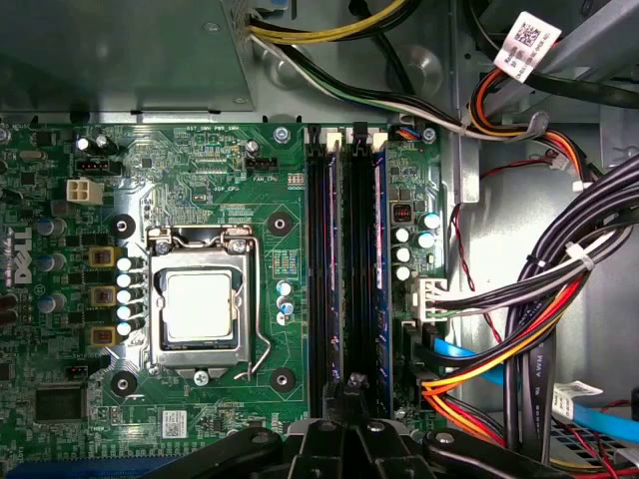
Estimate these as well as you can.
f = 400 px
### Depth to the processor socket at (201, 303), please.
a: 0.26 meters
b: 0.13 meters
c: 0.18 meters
c: 0.18 meters

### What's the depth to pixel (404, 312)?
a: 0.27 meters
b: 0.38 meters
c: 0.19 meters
c: 0.19 meters

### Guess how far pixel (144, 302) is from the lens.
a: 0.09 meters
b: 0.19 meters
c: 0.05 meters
b: 0.19 meters

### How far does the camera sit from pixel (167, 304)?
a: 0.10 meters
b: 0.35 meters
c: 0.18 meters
c: 0.18 meters

